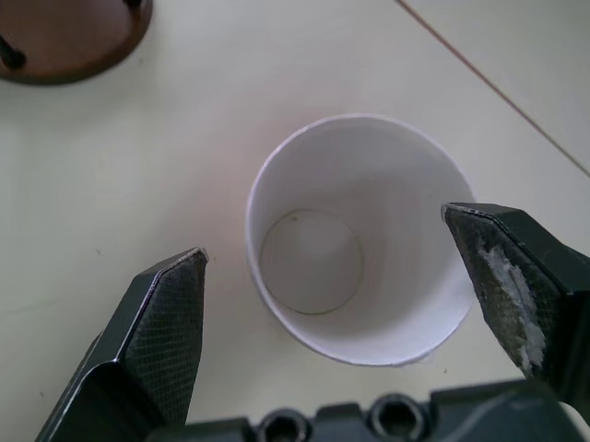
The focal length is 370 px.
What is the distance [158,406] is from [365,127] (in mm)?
94

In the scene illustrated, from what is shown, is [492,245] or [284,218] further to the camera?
[284,218]

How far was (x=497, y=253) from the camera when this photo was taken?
77mm

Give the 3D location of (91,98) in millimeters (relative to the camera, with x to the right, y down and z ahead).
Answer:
(-97, -59, 175)

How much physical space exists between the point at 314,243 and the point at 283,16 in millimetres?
134

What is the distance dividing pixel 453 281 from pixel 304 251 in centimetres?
8.7

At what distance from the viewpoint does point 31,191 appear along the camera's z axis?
161mm

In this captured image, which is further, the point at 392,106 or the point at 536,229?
the point at 392,106

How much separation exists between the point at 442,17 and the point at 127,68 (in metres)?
0.202

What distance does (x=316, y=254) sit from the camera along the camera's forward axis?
0.183m

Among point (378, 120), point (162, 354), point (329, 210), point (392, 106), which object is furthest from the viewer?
point (392, 106)

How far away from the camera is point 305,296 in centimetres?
18.2

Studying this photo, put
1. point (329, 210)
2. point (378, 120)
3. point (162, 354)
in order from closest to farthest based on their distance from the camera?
point (162, 354)
point (378, 120)
point (329, 210)

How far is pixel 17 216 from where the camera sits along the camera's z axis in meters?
0.158

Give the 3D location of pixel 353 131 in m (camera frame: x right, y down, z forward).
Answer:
(0.020, -0.029, 0.118)

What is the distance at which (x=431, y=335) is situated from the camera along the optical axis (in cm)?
9.8

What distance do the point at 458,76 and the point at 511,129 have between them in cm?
4.9

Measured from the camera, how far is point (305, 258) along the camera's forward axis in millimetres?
184

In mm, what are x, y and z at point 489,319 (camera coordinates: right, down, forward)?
(46, 23, 83)

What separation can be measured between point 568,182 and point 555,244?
217mm

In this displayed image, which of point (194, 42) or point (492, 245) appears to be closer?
point (492, 245)

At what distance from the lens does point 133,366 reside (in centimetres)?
6.2

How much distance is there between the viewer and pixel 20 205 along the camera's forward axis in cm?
15.9
